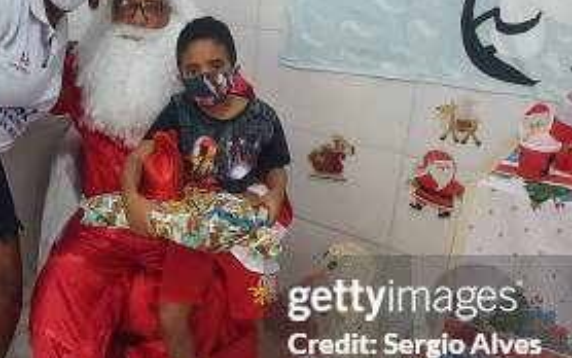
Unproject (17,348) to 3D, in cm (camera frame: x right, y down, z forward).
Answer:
(-77, 50, 153)

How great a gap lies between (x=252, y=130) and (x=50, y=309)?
616 millimetres

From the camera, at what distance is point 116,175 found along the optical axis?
4.48ft

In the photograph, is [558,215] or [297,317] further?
[297,317]

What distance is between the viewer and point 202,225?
42.8 inches

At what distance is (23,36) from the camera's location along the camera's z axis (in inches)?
39.8

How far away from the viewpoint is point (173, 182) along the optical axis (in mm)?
1243

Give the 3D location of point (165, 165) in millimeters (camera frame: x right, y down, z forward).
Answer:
(-269, -30, 1242)

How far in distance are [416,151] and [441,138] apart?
0.07m

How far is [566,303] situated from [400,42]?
0.68 meters

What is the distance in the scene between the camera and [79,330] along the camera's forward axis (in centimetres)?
123

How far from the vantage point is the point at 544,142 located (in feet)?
3.88

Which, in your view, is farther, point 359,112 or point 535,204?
point 359,112

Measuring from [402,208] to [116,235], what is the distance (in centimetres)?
77

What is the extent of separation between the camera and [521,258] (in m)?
1.16

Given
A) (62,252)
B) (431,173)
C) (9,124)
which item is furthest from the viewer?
(431,173)

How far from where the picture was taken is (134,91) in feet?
4.31

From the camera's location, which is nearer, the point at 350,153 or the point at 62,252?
the point at 62,252

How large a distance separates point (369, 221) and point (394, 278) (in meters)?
0.17

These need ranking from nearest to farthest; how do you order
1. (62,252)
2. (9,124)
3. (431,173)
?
(9,124) < (62,252) < (431,173)

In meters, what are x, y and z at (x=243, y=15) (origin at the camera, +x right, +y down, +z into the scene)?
(-0.13, -0.48, 1.71)

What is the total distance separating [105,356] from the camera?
1361 millimetres

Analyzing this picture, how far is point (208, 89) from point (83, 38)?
423mm
